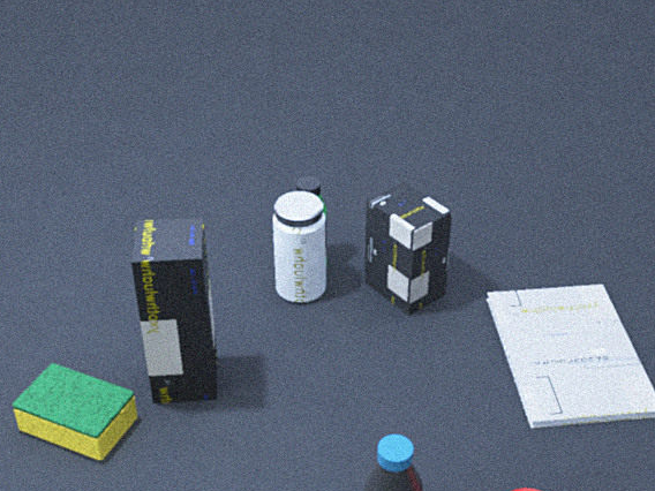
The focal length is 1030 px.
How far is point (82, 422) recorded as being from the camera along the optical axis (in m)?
1.06

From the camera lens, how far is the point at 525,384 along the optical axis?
1143 mm

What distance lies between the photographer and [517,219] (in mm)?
1406

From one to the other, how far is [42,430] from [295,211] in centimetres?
36.8

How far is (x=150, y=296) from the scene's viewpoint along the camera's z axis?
104.5 centimetres

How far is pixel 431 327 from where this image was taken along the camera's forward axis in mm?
1233

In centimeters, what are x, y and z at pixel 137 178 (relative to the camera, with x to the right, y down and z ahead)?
(-27.3, -9.7, 149.1)

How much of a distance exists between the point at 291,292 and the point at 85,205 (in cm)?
36.0

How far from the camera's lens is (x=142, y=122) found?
161.3 centimetres

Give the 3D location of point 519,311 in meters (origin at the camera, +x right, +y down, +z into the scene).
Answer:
(0.232, 0.080, 1.239)

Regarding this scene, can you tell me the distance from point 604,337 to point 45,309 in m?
0.67

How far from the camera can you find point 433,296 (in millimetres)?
1263

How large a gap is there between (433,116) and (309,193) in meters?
0.45

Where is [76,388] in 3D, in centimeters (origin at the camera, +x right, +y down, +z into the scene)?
(-26.6, 15.2, 110.2)

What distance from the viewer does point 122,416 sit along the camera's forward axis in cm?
108.9

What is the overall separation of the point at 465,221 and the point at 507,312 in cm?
20.2

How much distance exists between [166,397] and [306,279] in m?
0.22

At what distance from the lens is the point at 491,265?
4.351ft
